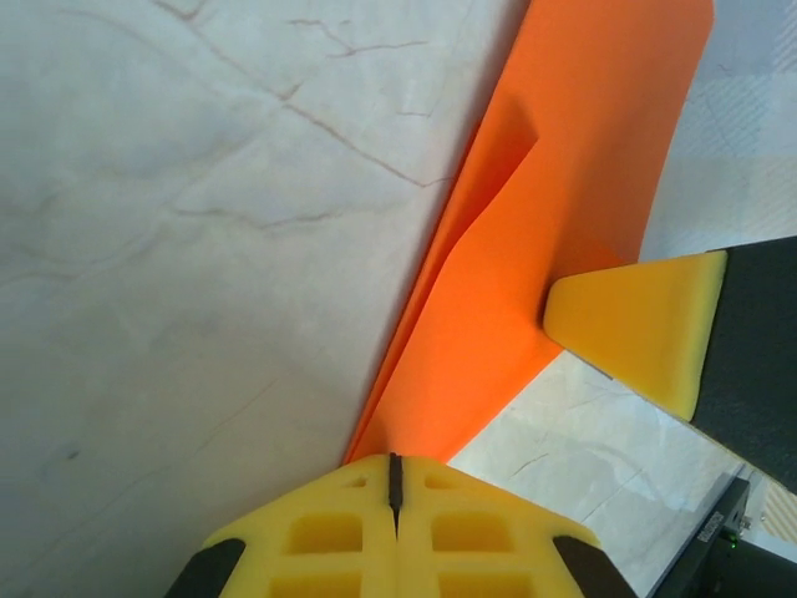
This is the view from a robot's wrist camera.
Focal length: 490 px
TCP lateral offset to the orange sheet at (561, 175): 4.1 cm to the right.
the orange sheet at (561, 175) camera range: 12.0 cm.
the orange sheet at (561, 175) height off gripper centerline, wrist view: 4.8 cm up.
